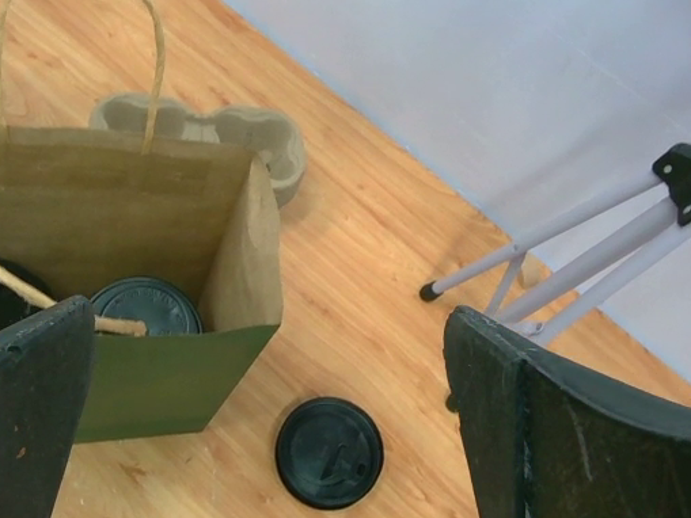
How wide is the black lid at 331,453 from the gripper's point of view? 94 mm.
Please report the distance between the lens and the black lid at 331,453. 511 mm.
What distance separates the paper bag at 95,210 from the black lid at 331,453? 296 mm.
